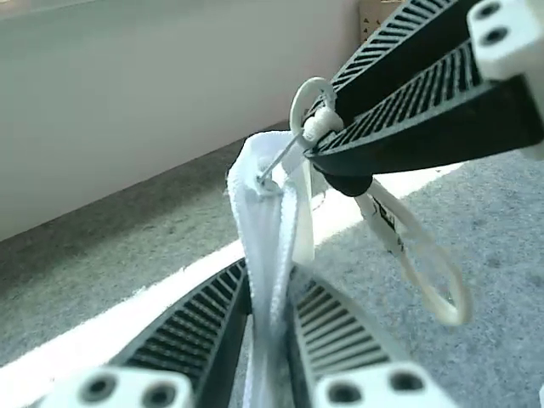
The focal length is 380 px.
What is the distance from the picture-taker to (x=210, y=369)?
3.45 inches

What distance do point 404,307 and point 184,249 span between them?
0.237 m

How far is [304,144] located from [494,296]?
0.913 feet

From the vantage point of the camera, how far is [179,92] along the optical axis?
53.5 centimetres

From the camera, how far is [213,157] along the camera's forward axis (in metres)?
0.586

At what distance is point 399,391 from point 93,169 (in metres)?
0.521

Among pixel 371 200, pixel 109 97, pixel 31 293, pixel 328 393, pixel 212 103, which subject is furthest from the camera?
pixel 212 103

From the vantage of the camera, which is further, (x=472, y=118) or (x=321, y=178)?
(x=321, y=178)

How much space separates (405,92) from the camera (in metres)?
0.120

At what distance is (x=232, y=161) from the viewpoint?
568 millimetres

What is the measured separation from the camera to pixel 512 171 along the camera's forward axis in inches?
18.32

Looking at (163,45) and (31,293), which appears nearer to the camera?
(31,293)

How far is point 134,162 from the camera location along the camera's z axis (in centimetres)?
54.2

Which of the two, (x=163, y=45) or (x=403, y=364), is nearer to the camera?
(x=403, y=364)

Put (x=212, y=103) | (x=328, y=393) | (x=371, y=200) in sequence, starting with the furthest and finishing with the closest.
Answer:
(x=212, y=103) > (x=371, y=200) > (x=328, y=393)

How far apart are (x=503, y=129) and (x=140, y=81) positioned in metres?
0.485

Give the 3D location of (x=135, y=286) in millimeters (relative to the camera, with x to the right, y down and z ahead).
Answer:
(-141, 84, 398)

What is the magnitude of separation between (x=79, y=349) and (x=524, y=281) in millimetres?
401

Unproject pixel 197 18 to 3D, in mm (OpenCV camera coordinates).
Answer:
(-98, -244, 506)

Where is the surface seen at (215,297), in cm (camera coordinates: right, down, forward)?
(-1.7, 2.8, 11.7)

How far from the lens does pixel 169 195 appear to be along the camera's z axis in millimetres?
519

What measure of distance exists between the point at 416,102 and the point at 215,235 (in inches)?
13.99

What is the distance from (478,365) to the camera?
0.289m
